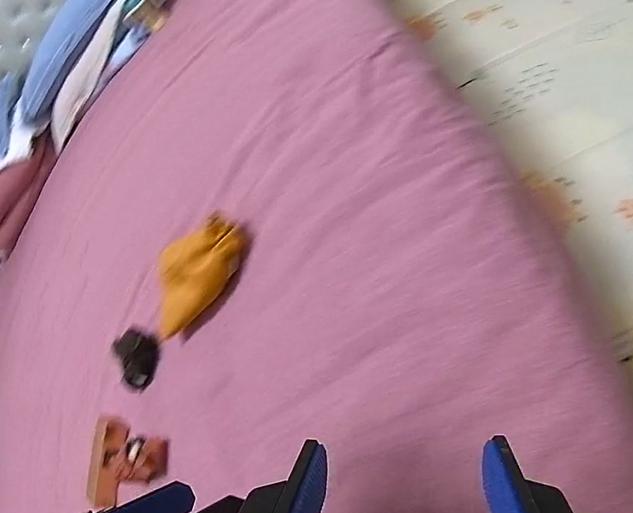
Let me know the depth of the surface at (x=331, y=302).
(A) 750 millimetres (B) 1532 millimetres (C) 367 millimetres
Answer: (C)
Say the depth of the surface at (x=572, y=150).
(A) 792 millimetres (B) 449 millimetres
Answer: (A)
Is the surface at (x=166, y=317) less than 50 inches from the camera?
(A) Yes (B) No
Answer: (A)
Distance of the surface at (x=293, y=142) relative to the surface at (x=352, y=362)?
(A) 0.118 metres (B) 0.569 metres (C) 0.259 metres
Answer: (C)
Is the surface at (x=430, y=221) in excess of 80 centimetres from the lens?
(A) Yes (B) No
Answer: (B)
